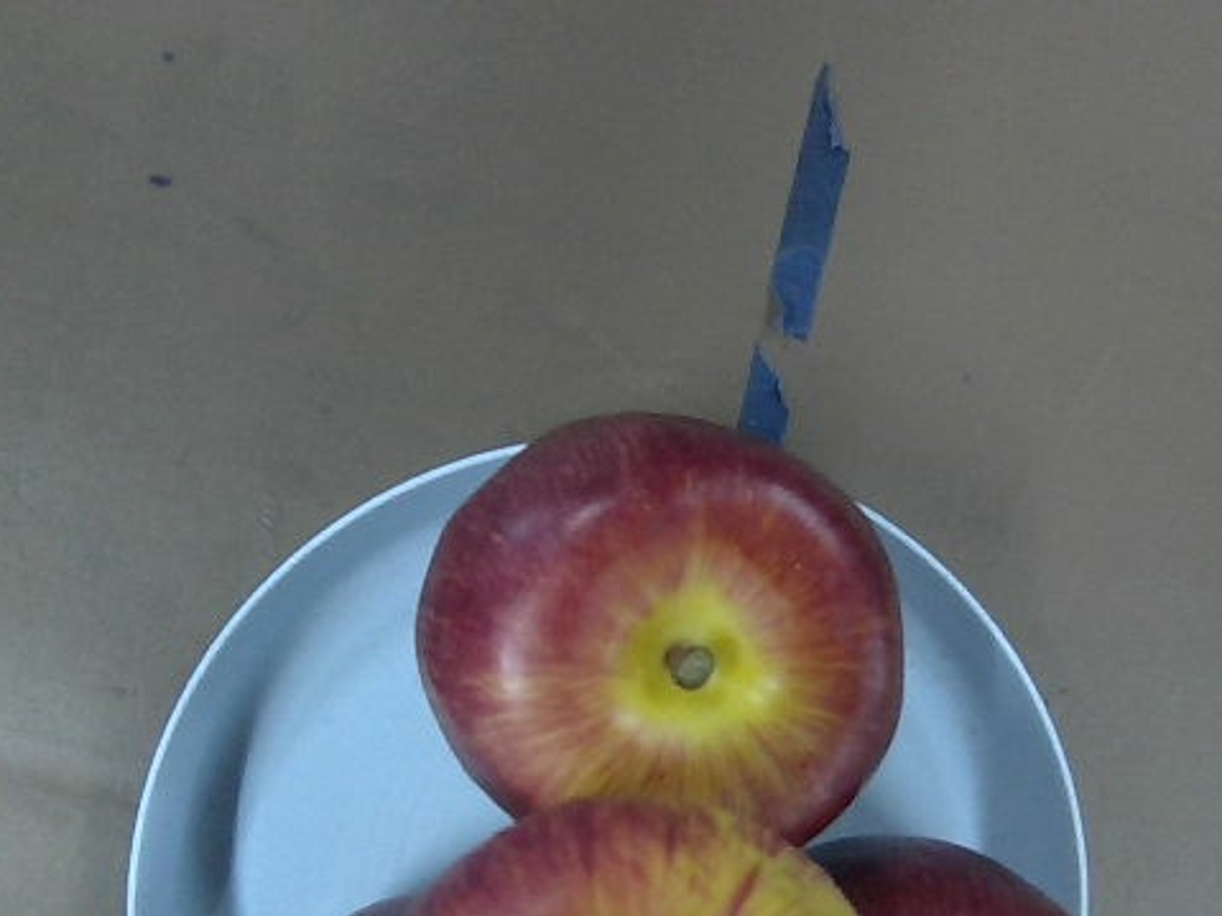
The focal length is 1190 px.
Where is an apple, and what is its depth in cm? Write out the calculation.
Location: (656, 613)
Edge pixels: (418, 598), (901, 646)
Apparent span = √((901 - 418)² + (646 - 598)²) = 485 px
True span ≈ 7.4 cm
Depth = focal length · true span / apparent span = 1190 · 7.4 / 485 = 18.2 cm
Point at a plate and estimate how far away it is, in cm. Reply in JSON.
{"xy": [304, 797], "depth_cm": 23.7}
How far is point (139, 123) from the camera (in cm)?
23.3
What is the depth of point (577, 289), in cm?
23.8
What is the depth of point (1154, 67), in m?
0.240
